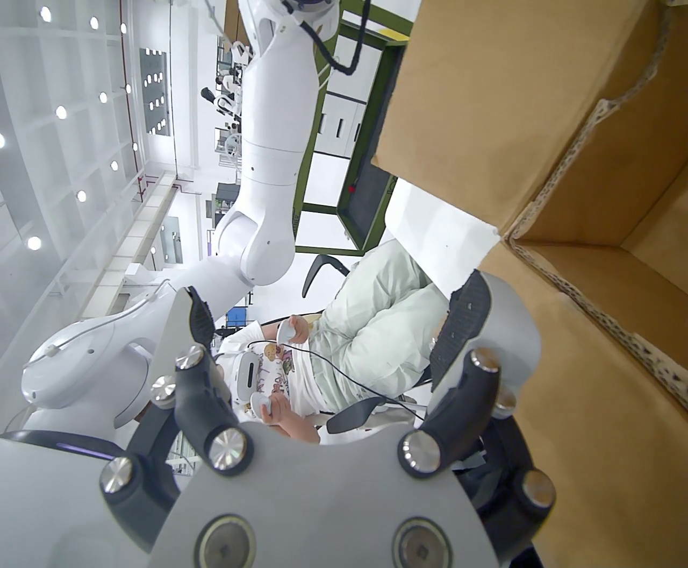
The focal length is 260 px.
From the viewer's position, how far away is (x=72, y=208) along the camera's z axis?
13.679 ft

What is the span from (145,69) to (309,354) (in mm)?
7089

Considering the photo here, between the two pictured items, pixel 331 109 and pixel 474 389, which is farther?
pixel 331 109

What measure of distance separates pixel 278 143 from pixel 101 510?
38.2 cm

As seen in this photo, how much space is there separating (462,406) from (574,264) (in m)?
0.147

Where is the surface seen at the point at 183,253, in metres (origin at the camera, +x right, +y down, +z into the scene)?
(-3.452, -0.475, 5.830)

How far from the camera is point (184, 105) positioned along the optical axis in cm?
513.4

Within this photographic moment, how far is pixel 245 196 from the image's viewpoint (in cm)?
35.4

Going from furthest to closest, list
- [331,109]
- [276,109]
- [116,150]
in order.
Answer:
[116,150] → [331,109] → [276,109]

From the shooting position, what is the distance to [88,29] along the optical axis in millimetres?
3806

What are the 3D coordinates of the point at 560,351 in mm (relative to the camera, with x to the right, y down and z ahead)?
(124, 42, 131)

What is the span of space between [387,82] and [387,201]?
426mm

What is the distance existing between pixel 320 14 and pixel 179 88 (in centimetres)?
665.6

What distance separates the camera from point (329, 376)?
30.23 inches

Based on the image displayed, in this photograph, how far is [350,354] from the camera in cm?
73.9

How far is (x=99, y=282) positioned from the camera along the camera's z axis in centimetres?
445.8

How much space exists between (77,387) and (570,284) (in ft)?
1.464

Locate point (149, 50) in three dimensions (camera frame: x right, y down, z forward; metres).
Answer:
(-3.646, -4.444, 4.688)

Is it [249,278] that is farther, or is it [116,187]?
[116,187]

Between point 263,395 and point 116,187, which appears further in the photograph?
point 116,187

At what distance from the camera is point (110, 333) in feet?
0.984

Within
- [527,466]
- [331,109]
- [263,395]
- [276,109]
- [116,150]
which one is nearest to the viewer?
[527,466]

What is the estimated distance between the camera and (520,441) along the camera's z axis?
0.236 feet
